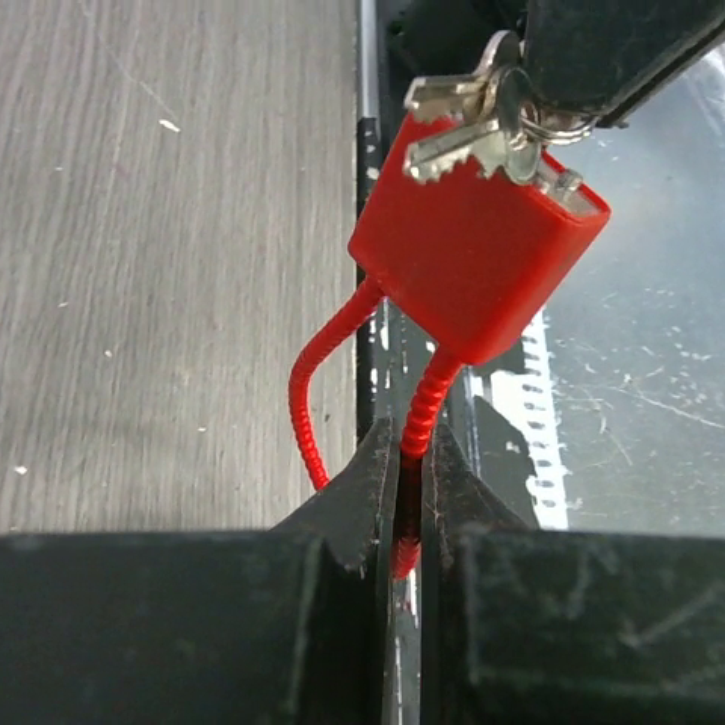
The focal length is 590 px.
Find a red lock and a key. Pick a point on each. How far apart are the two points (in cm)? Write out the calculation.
Red lock: pixel (468, 249), depth ≈ 8.7 cm
Key: pixel (435, 97), depth ≈ 8.1 cm
Gap across the image ≈ 2.1 cm
Depth gap = 8.7 - 8.1 = 0.6 cm
Straight-line distance = sqrt(gap across the image^2 + depth gap^2) = sqrt(2.1^2 + 0.6^2) = 2.2 cm
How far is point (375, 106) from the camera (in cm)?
34.4
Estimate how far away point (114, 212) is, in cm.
23.6
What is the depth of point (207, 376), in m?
0.240
